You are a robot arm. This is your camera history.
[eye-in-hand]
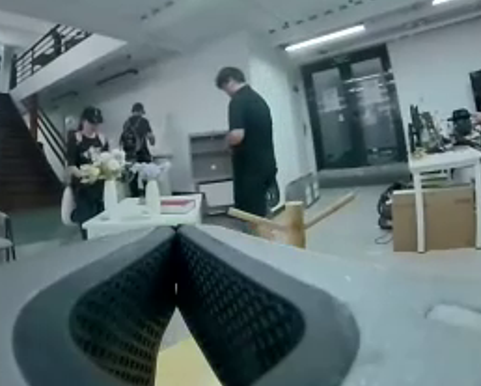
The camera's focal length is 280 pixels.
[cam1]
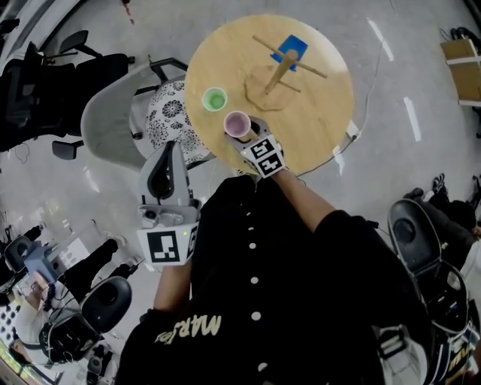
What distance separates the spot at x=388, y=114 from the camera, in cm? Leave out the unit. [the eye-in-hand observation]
543
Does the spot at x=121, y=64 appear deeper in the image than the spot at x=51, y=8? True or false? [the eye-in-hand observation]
True
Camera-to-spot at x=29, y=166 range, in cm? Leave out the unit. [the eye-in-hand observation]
479
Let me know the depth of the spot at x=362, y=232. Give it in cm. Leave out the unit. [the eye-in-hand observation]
354
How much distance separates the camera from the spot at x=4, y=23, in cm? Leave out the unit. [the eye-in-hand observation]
497
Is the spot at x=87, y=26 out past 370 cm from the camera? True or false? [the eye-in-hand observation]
False
